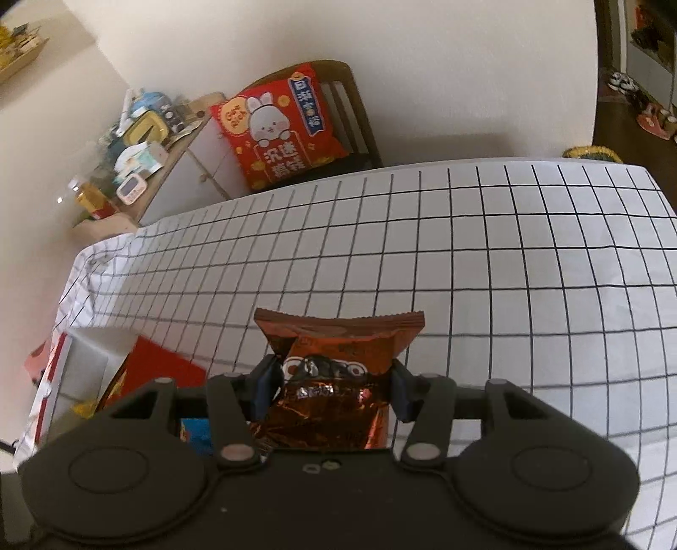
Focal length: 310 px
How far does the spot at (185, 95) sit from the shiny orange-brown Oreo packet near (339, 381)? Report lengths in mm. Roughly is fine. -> 1223 mm.
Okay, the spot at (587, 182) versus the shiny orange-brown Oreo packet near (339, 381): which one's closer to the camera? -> The shiny orange-brown Oreo packet near (339, 381).
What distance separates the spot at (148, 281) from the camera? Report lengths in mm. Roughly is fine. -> 510 mm.
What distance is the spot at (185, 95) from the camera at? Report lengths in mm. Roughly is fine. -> 911 mm.
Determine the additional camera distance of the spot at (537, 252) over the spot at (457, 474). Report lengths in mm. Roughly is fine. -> 217 mm.
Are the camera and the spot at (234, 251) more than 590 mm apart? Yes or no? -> No.
